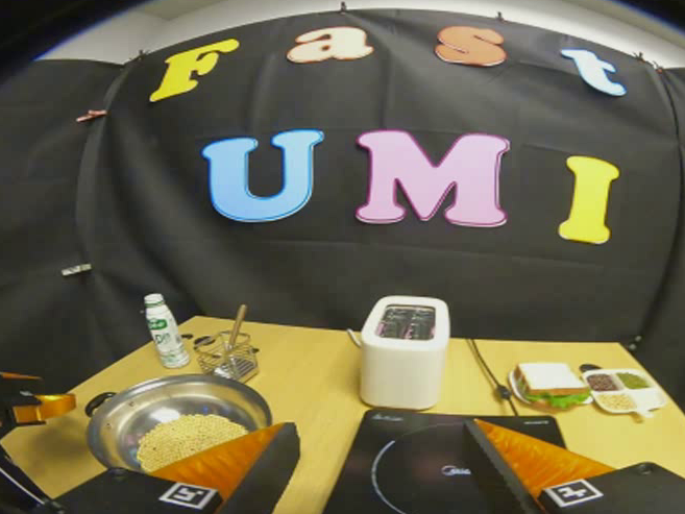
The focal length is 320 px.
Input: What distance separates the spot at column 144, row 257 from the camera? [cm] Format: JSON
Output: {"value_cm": 87.5}
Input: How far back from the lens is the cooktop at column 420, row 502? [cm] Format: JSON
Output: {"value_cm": 20.5}
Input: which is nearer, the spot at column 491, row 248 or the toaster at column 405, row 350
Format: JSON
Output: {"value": "toaster at column 405, row 350"}
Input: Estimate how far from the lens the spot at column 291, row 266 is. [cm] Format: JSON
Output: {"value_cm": 85.2}
